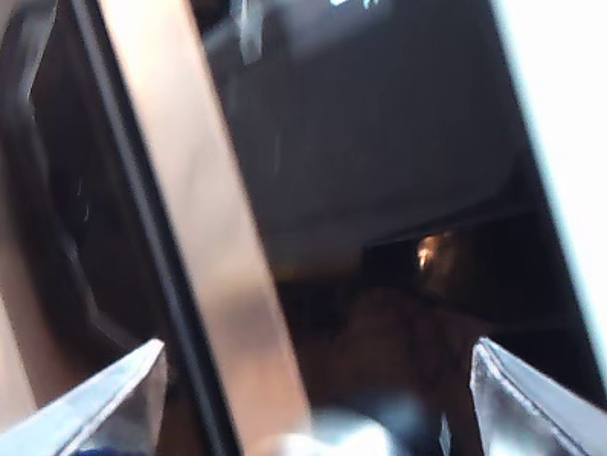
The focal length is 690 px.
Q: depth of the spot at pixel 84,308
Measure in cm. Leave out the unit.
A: 22.1
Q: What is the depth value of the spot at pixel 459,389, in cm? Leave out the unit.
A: 15.8
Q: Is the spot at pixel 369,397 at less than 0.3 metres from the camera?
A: Yes
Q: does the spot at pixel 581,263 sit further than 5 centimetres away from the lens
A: Yes
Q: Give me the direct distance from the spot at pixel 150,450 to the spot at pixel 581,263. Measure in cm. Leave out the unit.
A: 8.5
